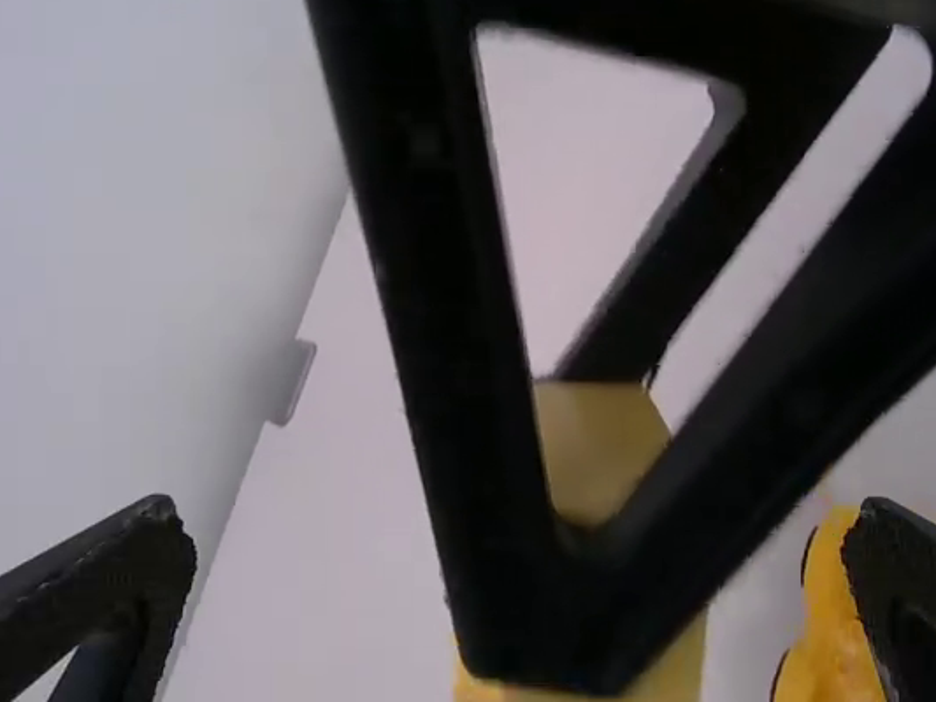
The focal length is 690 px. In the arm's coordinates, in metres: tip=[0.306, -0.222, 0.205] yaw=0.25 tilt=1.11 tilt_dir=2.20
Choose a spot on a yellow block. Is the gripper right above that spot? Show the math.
Yellow block: at (603, 430)
Spot straight below the gripper: (885, 626)
Offset right in the picture ≈ 0.023 m (measured in the arm's xy plane; from this camera angle, the point appears left of the landing spot)
Offset up in the picture ≈ 0.006 m
Picture right, in the arm's axes = (cos(yaw), sin(yaw)) = (cos(0.25), sin(0.25)) = (0.969, 0.247)
Picture up, in the arm's axes = (-sin(yaw), cos(yaw)) = (-0.247, 0.969)
Move = offset right × picture right + offset up × picture up = 0.023 × (0.969, 0.247) + 0.006 × (-0.247, 0.969) = (0.021, 0.011) m
Goal = tip + move = (0.306, -0.222) + (0.021, 0.011) = (0.327, -0.211) m
Length of the move = √(0.021² + 0.011²) = 0.024 m
Lined up (within 0.02 m)? 0.024 ≥ 0.02, so no
